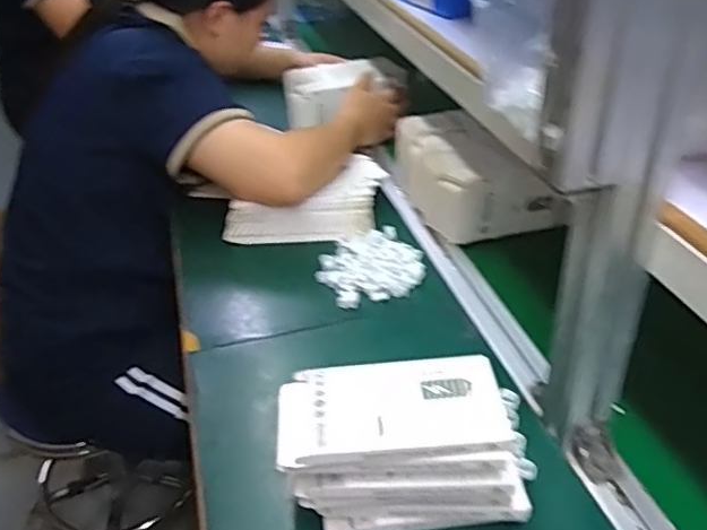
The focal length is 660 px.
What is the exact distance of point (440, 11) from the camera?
0.784m

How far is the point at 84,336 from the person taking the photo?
92.0 cm

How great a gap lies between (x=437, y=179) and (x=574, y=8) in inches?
16.27

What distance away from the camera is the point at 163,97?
865 millimetres

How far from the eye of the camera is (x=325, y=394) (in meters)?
0.472

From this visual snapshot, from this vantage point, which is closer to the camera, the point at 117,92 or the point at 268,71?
the point at 117,92

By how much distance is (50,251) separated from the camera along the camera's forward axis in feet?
2.854

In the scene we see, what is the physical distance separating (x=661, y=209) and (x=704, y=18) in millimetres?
120

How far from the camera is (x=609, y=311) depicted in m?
0.486

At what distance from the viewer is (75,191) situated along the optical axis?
2.803 ft

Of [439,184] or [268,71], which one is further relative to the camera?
[268,71]

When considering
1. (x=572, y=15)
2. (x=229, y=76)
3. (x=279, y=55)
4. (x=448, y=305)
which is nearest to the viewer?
(x=572, y=15)

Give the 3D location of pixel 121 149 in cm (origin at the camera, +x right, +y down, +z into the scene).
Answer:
(-31.1, -15.5, 86.6)

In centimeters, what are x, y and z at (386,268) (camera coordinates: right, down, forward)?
(3.7, 0.4, 75.0)

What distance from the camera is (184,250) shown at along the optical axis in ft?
2.626

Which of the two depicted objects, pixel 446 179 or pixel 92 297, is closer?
pixel 446 179

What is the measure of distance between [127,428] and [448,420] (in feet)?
2.314

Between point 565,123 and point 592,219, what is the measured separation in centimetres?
8.8

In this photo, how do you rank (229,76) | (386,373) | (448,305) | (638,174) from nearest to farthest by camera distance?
(638,174) → (386,373) → (448,305) → (229,76)

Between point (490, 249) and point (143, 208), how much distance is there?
0.471 m

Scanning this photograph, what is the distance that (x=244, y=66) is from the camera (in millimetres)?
991

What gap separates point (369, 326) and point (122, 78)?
45.6 centimetres

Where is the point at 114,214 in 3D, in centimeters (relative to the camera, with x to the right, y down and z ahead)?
(-32.9, -7.0, 89.2)
